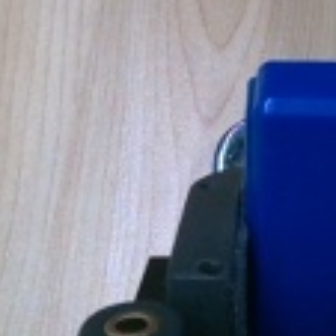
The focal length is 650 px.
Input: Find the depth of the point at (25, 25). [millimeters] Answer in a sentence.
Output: The distance between the lens and the point at (25, 25) is 235mm.
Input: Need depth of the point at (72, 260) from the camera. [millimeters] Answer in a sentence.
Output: From the lens, the point at (72, 260) is about 199mm away.
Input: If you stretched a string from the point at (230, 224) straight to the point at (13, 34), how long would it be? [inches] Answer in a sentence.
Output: The actual distance between the point at (230, 224) and the point at (13, 34) is close to 6.9in.
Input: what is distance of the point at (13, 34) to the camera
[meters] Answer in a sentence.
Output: The point at (13, 34) appears at a camera distance of 0.235m.
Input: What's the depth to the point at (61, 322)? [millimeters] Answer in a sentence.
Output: In camera coordinates, the point at (61, 322) has a depth of 192mm.
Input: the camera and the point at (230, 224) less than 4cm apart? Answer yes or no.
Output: No
